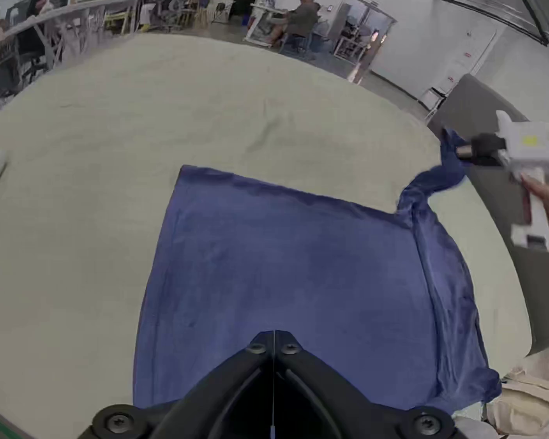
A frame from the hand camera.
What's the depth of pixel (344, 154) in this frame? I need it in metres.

0.466

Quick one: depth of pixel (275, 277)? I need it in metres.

0.246

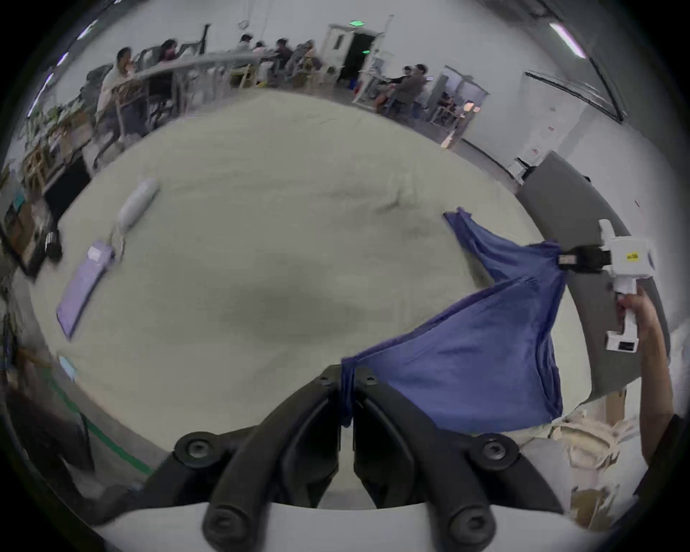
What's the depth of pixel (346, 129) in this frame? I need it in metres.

0.621

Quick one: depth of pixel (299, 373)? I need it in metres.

0.204

